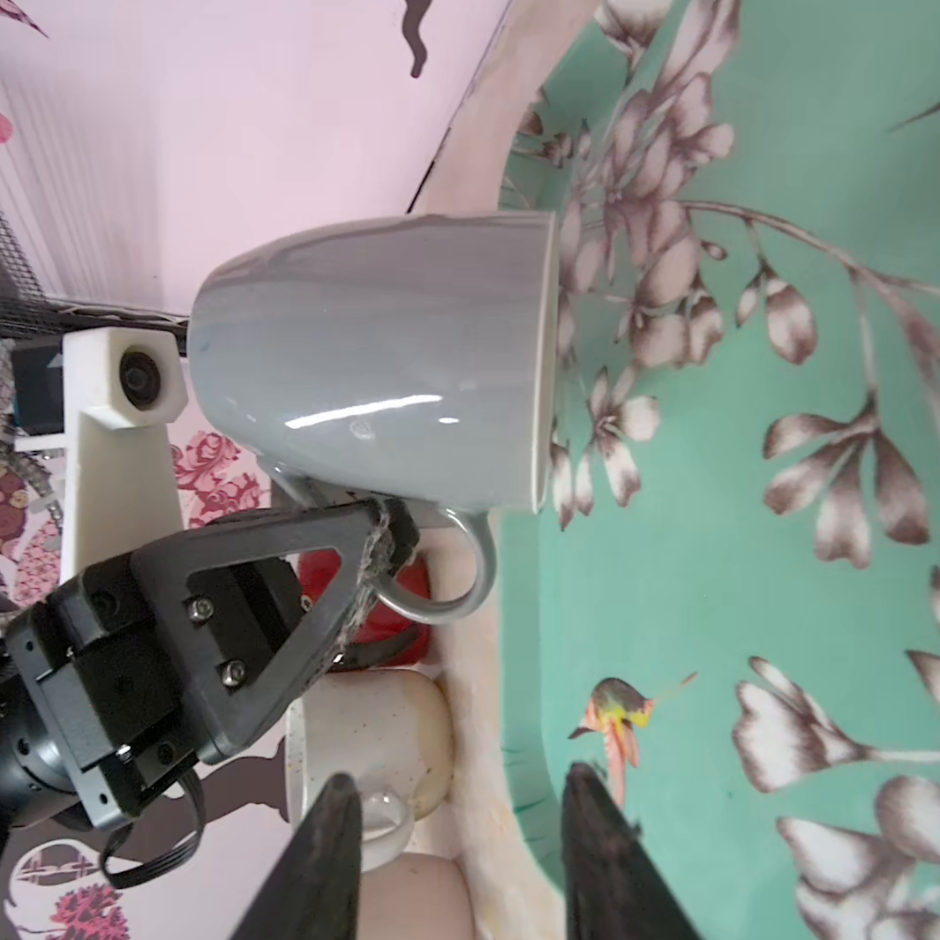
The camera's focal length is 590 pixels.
Right now, the gray mug @ [372, 334] is 10.5 cm from the gripper tips.
